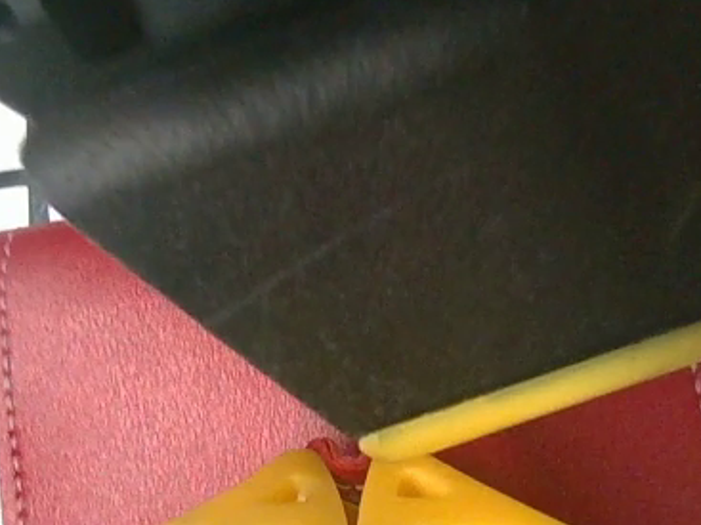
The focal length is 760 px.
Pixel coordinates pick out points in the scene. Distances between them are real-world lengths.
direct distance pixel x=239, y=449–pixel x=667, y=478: 5.9 centimetres
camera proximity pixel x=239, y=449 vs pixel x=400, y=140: pixel x=400, y=140
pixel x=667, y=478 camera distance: 10.4 centimetres
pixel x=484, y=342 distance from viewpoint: 6.1 centimetres
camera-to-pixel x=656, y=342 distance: 6.4 centimetres
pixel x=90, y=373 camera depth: 11.3 centimetres
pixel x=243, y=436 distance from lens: 10.9 centimetres
